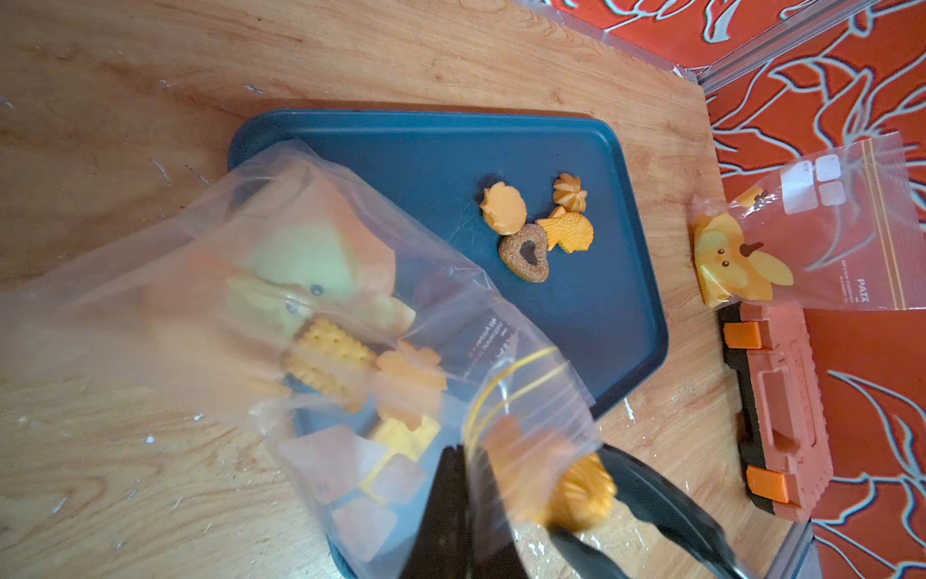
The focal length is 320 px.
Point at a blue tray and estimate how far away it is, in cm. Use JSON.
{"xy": [429, 158], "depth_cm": 25.0}
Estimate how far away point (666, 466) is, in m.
0.366
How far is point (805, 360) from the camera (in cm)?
50.2
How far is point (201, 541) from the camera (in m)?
0.157
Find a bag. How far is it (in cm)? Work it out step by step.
Position in the image: (818, 240)
Endpoints: (789, 163), (823, 308)
Apparent size = sqrt((823 - 789)^2 + (308 - 163)^2) = 149 px
Actual size: about 16.8 cm
Distance = focal length * actual size / apparent size = 320 * 16.8 / 149 = 36.1 cm
